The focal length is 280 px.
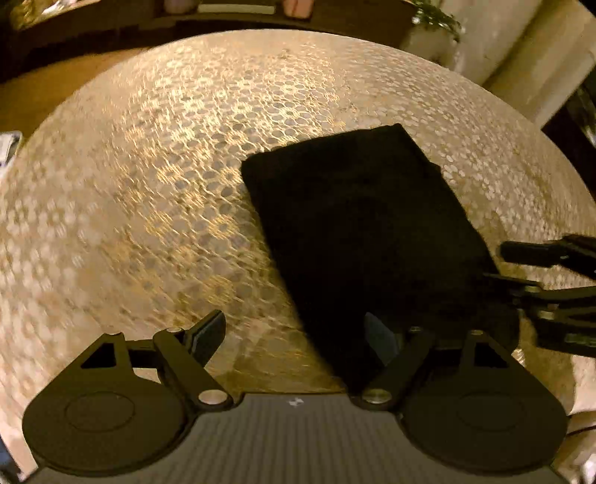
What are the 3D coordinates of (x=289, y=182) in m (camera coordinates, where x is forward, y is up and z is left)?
(0.198, 0.047, 0.004)

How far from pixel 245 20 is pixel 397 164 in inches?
54.94

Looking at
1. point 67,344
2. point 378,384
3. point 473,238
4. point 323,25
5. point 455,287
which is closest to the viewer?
point 378,384

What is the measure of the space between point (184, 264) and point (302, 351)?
0.088 metres

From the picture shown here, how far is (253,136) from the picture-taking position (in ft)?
0.691

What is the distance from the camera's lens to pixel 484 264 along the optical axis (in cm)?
18.9

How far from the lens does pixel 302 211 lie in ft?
0.622

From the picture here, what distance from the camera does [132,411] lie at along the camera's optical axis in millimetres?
47

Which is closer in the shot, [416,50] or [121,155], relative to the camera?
[121,155]

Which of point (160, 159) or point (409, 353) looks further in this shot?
point (160, 159)

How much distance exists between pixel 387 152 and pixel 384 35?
1417mm

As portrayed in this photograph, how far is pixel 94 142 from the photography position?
0.184 metres

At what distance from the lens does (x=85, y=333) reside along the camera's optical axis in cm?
12.8

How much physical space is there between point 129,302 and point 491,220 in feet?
1.057

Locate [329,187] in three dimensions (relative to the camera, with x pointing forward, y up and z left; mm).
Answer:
(201, 44, -26)

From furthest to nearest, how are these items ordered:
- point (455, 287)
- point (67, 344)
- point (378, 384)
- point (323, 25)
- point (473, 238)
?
point (323, 25), point (473, 238), point (455, 287), point (67, 344), point (378, 384)

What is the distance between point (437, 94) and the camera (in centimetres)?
32.4

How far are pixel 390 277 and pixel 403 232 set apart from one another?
3.7 cm

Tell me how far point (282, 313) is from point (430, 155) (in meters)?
0.219

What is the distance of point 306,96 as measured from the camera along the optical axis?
24.7cm

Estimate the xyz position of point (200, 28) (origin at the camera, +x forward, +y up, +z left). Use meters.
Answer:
(1.102, 1.196, 0.514)

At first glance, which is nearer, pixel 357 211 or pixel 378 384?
pixel 378 384

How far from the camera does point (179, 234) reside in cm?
16.8
